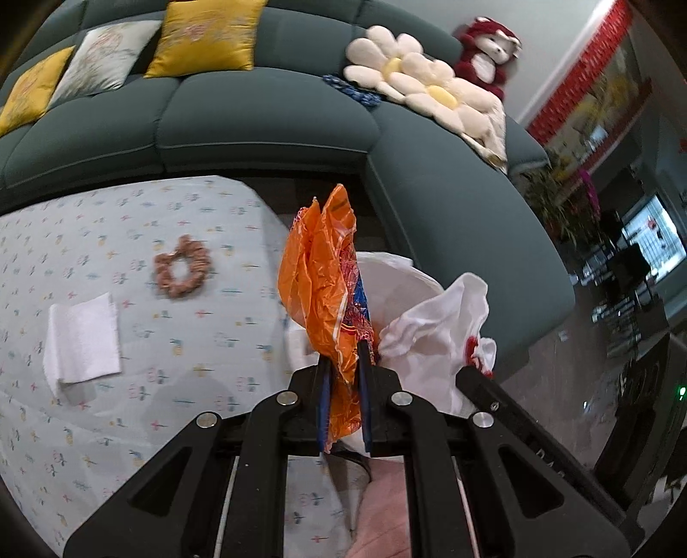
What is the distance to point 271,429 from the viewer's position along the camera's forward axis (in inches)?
2.41

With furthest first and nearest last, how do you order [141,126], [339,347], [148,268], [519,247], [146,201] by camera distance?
1. [519,247]
2. [141,126]
3. [146,201]
4. [148,268]
5. [339,347]

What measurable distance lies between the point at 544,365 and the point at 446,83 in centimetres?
158.3

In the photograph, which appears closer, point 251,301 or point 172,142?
point 251,301

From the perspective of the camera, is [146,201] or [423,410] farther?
[146,201]

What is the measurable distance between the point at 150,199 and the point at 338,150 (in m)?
0.614

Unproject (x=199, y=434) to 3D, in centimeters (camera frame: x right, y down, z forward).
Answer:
(-4.1, 4.3, 5.6)

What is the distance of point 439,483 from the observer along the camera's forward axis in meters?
0.044

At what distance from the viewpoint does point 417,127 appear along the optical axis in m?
0.848

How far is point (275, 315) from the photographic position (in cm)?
28.7

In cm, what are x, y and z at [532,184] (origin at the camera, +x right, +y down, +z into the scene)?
(120.2, -60.5, 130.3)

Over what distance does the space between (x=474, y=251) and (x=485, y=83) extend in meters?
1.405

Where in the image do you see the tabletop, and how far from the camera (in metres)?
[129, 344], 0.206 metres

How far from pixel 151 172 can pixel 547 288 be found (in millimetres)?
1297

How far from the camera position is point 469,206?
0.668 meters

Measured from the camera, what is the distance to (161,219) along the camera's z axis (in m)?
0.293

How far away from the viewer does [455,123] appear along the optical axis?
0.937 metres

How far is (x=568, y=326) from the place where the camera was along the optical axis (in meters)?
1.408

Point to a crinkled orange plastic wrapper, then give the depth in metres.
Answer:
(322, 283), 0.102 metres
